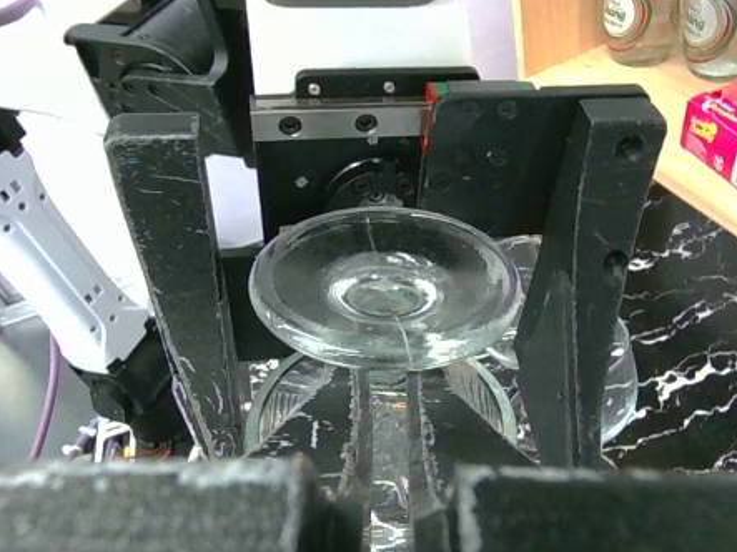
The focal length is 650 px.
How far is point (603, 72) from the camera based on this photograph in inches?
23.21

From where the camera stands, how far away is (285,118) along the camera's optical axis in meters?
0.171

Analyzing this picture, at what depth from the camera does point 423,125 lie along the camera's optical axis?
0.573 feet

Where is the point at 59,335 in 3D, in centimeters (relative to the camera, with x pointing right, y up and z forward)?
(-25.1, -4.8, 54.2)

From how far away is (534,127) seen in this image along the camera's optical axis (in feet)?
0.563

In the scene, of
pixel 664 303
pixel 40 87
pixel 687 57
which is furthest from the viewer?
pixel 664 303

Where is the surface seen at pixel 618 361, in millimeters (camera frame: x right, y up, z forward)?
(153, -53, 392)

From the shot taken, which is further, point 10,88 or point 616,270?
point 10,88

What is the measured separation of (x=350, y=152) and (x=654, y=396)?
501 millimetres

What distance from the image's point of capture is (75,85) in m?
0.292

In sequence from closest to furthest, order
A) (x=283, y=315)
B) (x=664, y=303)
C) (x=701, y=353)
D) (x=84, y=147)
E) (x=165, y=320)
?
(x=283, y=315) → (x=165, y=320) → (x=701, y=353) → (x=664, y=303) → (x=84, y=147)

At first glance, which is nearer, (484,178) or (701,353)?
(484,178)

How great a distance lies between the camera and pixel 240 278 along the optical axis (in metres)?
0.187

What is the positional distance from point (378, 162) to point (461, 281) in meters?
0.066

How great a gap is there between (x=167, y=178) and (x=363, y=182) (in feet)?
0.196

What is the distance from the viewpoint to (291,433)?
0.091m

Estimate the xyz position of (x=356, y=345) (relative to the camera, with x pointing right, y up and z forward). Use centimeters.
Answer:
(-0.2, -1.3, 12.0)

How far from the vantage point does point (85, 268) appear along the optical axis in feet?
1.715

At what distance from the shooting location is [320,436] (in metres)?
0.089

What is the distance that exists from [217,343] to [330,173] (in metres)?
0.059

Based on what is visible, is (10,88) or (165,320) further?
(10,88)

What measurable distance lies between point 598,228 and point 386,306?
7.3 cm

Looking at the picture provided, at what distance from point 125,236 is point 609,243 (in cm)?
81.8
